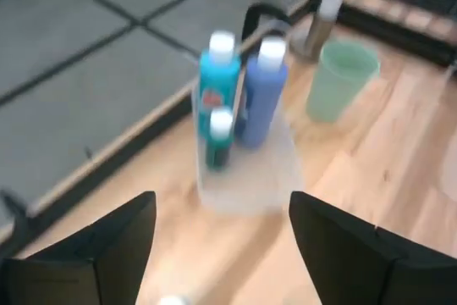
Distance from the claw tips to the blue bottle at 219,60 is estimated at 24.1 centimeters.
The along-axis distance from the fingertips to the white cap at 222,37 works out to 23.8 centimeters.
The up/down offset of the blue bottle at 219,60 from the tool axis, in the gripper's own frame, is 5.0 centimeters up.
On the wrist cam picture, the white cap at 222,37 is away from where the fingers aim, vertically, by 7.5 centimeters up.
